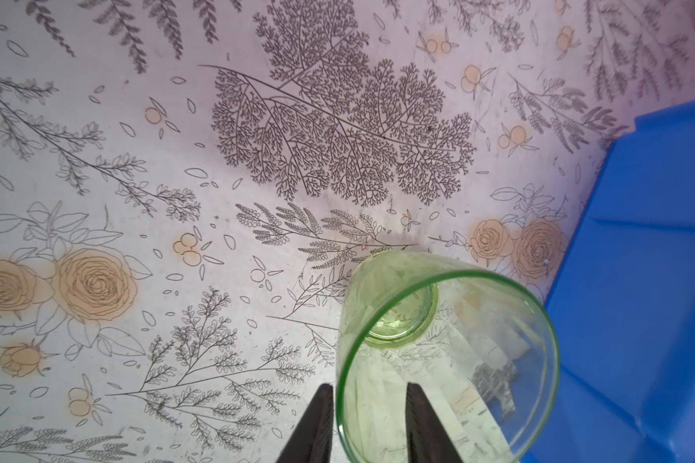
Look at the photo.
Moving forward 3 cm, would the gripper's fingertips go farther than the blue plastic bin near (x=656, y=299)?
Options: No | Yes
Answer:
No
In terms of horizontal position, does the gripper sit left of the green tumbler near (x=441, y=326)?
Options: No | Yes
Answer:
Yes
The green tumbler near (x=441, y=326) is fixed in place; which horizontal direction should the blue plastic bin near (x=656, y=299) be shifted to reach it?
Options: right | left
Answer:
left
